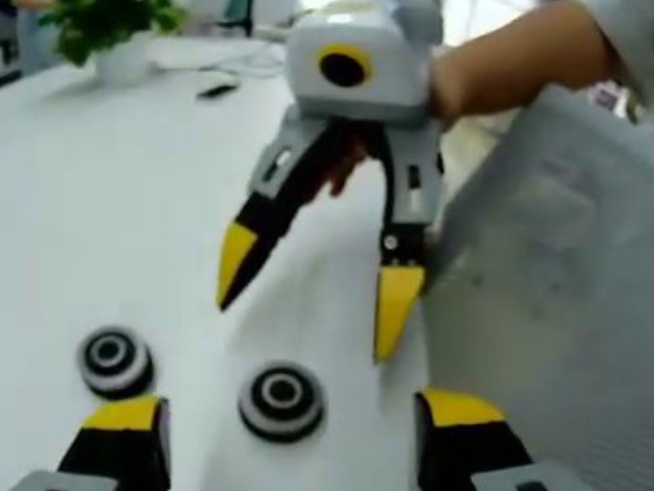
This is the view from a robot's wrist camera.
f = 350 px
From the lens, the point at (70,358) is about 16 cm away.
From the lens, the point at (54,333) is about 17 cm away.
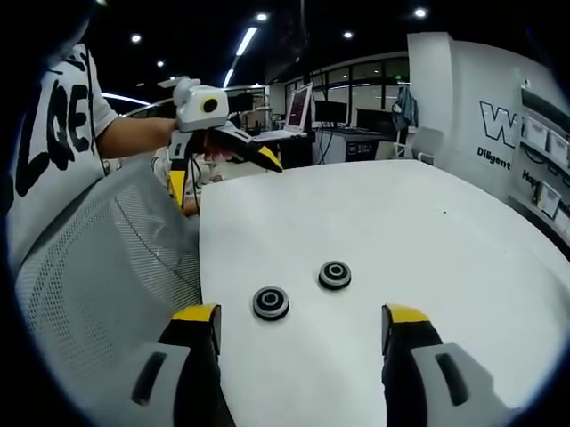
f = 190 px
From the lens, the point at (324,370) is about 14 cm away.
From the lens, the point at (353,111) is about 327 cm away.
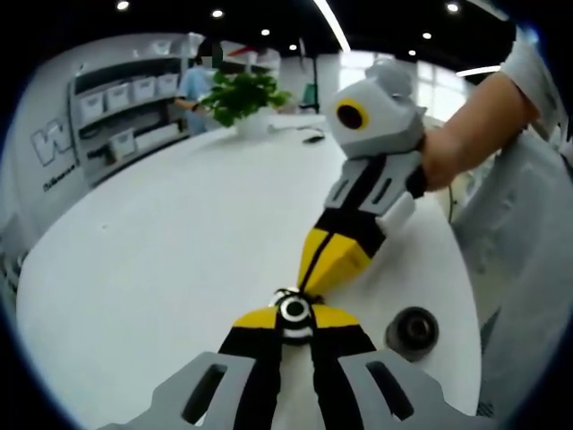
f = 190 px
From the lens, the point at (354,173) is about 16 cm away.
From the lens, the point at (274,156) is about 48 cm away.
